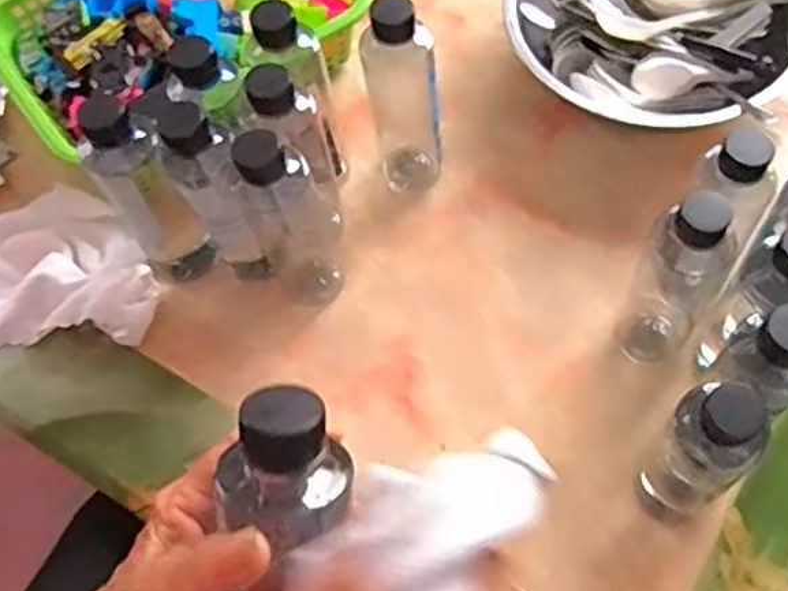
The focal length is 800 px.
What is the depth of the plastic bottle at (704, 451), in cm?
49.7
